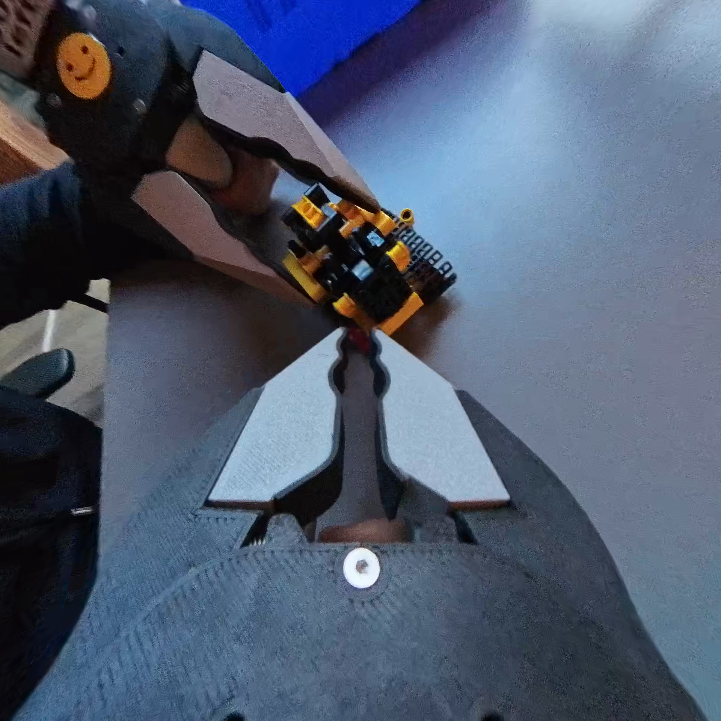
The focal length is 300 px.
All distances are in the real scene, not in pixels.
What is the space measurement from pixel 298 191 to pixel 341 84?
0.118m

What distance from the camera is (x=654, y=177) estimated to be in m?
0.149

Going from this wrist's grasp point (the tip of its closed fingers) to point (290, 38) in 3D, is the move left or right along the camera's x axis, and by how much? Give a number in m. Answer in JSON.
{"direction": "left", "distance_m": 0.058}

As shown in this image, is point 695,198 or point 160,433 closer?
point 695,198

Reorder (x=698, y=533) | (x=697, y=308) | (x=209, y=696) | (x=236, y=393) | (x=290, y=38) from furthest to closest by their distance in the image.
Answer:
(x=290, y=38) → (x=236, y=393) → (x=697, y=308) → (x=698, y=533) → (x=209, y=696)

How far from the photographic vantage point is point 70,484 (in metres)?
0.313

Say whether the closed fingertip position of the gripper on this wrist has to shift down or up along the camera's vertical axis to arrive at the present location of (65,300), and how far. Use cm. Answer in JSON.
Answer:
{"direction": "up", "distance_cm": 4.9}

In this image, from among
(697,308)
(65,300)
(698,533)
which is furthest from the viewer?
(65,300)

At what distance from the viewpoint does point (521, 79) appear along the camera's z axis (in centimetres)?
19.9

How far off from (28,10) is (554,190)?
250mm

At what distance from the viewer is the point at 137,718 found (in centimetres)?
3.6

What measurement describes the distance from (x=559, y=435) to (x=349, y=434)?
0.098 metres

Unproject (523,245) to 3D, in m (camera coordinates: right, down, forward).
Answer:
(0.088, -0.062, 0.162)

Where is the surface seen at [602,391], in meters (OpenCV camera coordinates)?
(0.103, 0.013, 0.129)

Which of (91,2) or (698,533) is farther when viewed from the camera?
(91,2)

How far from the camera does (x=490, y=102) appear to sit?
202mm

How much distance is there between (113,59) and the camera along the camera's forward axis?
0.135 metres

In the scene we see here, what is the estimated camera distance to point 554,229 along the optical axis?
0.159 metres

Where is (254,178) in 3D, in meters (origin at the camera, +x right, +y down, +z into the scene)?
(-0.067, -0.115, 0.192)

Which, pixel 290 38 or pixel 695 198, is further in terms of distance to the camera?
pixel 290 38

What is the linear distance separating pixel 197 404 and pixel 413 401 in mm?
177

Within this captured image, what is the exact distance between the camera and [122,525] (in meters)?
0.199

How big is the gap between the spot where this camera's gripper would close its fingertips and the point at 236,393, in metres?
0.102

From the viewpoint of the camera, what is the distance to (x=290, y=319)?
0.674 feet

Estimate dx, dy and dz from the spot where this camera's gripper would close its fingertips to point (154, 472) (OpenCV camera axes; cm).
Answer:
(-13.9, 9.0, 5.2)

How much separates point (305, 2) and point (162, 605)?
371 millimetres

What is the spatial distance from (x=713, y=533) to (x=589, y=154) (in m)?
0.183
